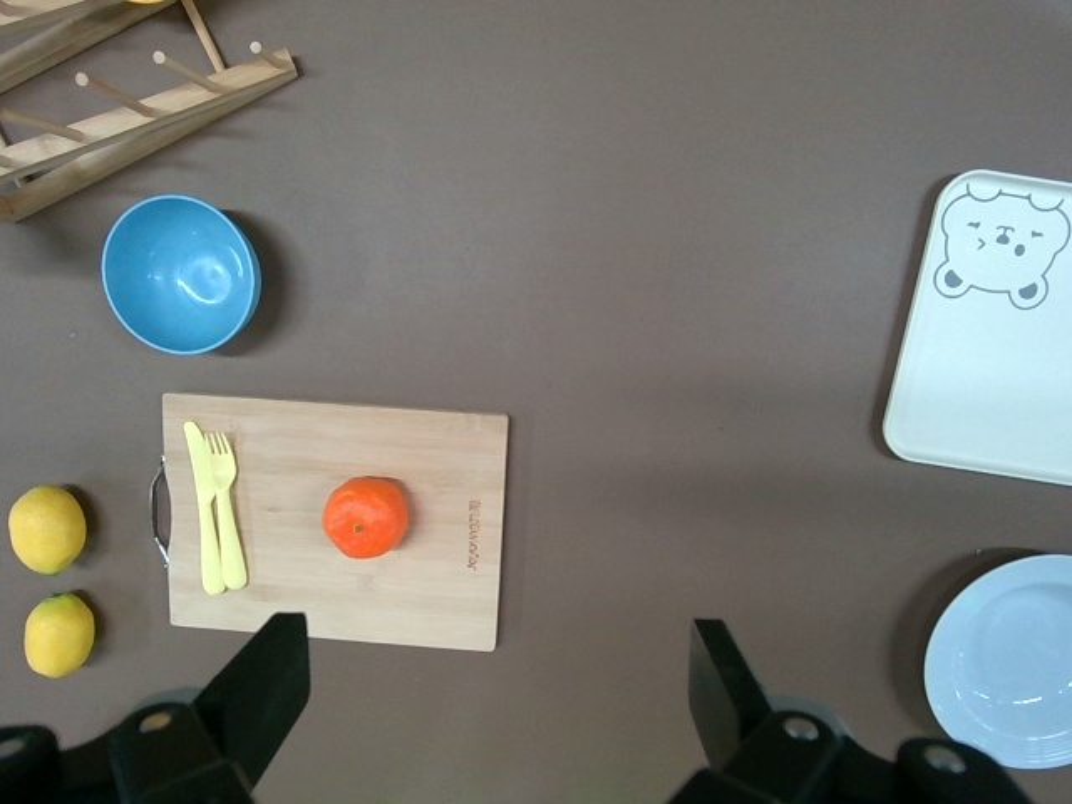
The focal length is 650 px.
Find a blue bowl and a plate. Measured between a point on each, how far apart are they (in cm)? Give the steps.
Blue bowl: at (180, 268), depth ≈ 58.9 cm
Plate: at (980, 394), depth ≈ 60.4 cm
Gap across the image ≈ 75.1 cm
Depth gap = 60.4 - 58.9 = 1.5 cm
Total distance = √(gap across the image² + depth gap²) = √(75.1² + 1.5²) = 75.1 cm
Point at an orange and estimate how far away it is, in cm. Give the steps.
Pixel: (365, 511)
Edge pixels: (322, 517), (407, 517)
Apparent span = 407 - 322 = 85 px
Actual span ≈ 7.5 cm
Depth = focal length · actual span / apparent span = 650 · 7.5 / 85 = 57.4 cm
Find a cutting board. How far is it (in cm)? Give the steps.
Pixel: (429, 593)
Edge pixels: (170, 511), (501, 533)
Apparent span = √((501 - 170)² + (533 - 511)²) = 332 px
Actual span ≈ 32.6 cm
Depth = focal length · actual span / apparent span = 650 · 32.6 / 332 = 63.8 cm
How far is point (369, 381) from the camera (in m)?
0.619
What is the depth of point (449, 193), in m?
0.591
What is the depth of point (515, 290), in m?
0.603
